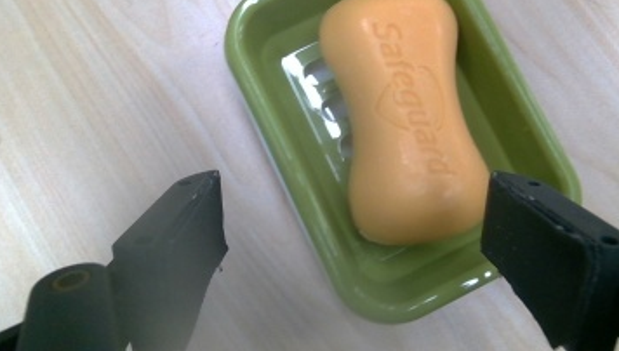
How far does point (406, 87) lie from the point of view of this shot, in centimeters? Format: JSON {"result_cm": 12.5}
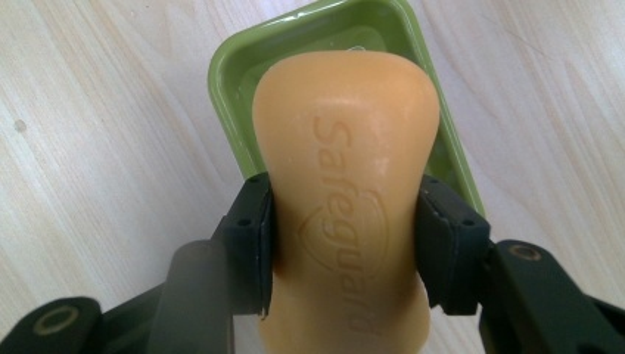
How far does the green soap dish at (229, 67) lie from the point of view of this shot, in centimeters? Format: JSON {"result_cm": 13.5}
